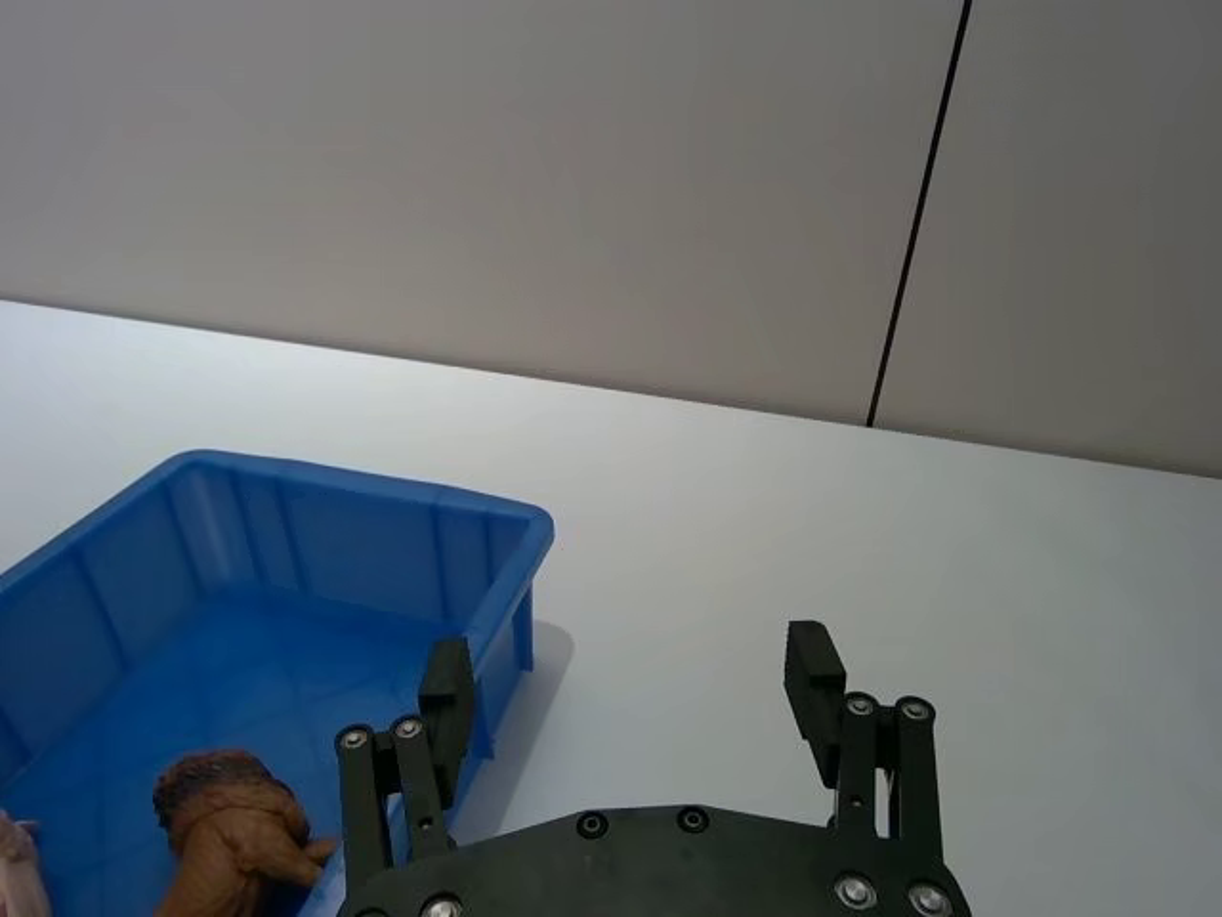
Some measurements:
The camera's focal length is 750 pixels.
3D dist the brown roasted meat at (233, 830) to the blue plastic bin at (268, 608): 0.140 m.
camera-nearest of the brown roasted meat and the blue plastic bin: The brown roasted meat.
